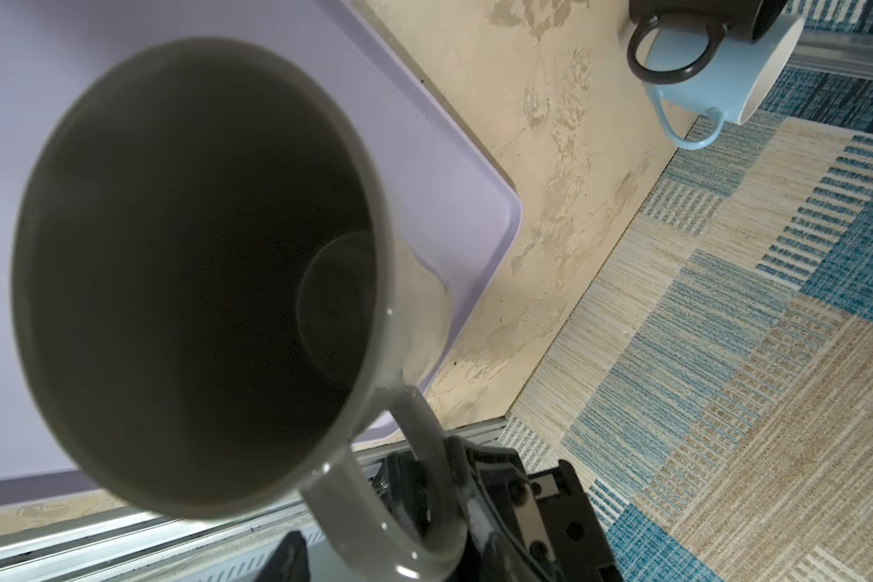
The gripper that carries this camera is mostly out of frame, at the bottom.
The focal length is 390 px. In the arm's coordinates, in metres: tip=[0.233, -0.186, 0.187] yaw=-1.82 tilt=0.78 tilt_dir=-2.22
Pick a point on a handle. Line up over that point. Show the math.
Handle: pixel (650, 21)
Where the gripper would land: (160, 257)
Offset right in the image ≈ 0.414 m
Offset up in the image ≈ 0.059 m
Image right, in the arm's axes = (cos(yaw), sin(yaw)) = (cos(-1.82), sin(-1.82)) = (-0.247, -0.969)
Image up, in the arm's axes = (-sin(yaw), cos(yaw)) = (0.969, -0.247)
Move = offset right × image right + offset up × image up = 0.414 × (-0.247, -0.969) + 0.059 × (0.969, -0.247) = (-0.045, -0.416) m
New position = tip + move = (0.233, -0.186) + (-0.045, -0.416) = (0.188, -0.602) m
Length of the move = √((-0.045)² + (-0.416)²) = 0.418 m
Lined up already (within 0.02 m)? 0.418 ≥ 0.02, so no
